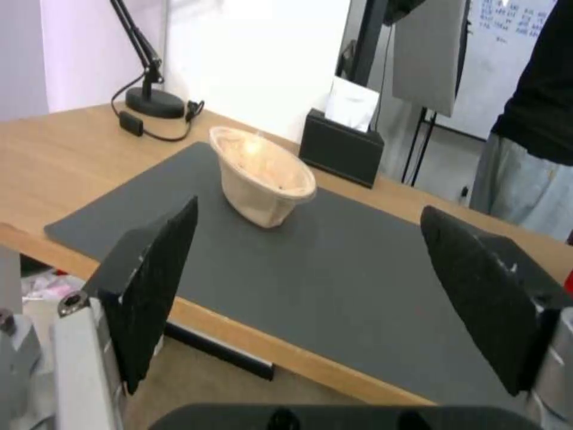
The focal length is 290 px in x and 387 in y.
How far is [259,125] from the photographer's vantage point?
2.944ft

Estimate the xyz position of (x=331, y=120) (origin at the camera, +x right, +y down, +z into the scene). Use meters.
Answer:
(0.117, -0.181, 0.728)

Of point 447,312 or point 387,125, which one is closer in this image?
point 447,312

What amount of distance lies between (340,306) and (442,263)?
0.815 ft

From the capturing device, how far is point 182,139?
64.0 cm

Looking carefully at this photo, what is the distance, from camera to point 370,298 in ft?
1.23

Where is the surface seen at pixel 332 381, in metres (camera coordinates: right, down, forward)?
(0.047, 0.121, 0.285)

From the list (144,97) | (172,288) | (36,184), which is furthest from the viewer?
(144,97)

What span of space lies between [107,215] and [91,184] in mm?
75

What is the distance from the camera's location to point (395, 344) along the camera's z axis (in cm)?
32.2

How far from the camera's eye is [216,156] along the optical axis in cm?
60.1

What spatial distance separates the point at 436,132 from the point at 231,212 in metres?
2.84

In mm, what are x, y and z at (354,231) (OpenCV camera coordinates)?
(121, 18, 508)

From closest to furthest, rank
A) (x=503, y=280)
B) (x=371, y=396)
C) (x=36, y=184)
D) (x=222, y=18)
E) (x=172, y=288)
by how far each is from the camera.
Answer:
(x=503, y=280)
(x=172, y=288)
(x=371, y=396)
(x=36, y=184)
(x=222, y=18)

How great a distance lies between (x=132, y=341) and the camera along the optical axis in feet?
0.27

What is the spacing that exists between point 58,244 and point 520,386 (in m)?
0.38

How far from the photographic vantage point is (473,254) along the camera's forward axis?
93 mm

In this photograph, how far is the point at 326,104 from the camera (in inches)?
29.99

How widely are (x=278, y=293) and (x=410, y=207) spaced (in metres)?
0.49

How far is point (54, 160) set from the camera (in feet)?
1.40

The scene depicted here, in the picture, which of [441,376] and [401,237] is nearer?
[441,376]

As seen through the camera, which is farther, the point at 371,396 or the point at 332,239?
the point at 332,239

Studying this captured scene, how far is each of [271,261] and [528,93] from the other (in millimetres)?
1320
